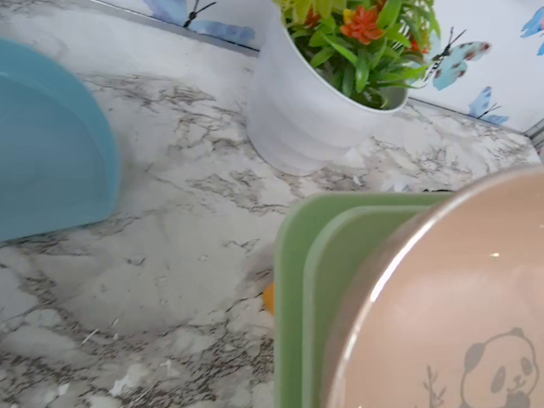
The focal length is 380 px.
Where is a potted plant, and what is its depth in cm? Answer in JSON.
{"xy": [343, 59], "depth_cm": 27.9}
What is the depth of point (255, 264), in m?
0.316
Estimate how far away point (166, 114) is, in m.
0.334
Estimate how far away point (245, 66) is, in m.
0.412
